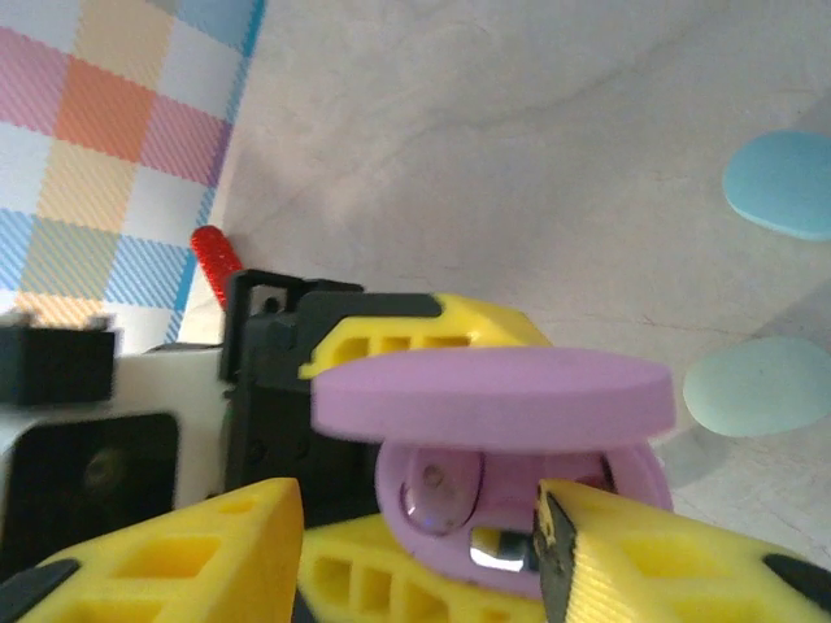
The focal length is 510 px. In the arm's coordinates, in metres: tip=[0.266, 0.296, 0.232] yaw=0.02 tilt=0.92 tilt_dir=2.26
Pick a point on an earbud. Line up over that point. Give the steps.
Earbud: pixel (439, 492)
Where the gripper would land: (466, 496)
Offset right in the image ≈ -0.006 m
Offset up in the image ≈ 0.000 m
Image right, in the arm's axes = (cos(yaw), sin(yaw)) = (cos(0.02), sin(0.02)) = (1.000, 0.020)
Image up, in the arm's axes = (-sin(yaw), cos(yaw)) = (-0.020, 1.000)
Move = offset right × image right + offset up × image up = -0.006 × (1.000, 0.020) + 0.000 × (-0.020, 1.000) = (-0.006, 0.000) m
New position = tip + move = (0.266, 0.296) + (-0.006, 0.000) = (0.260, 0.296) m
Length of the move = √((-0.006)² + 0.000²) = 0.006 m
Lined up before moving (within 0.02 m)? 0.006 < 0.02, so yes
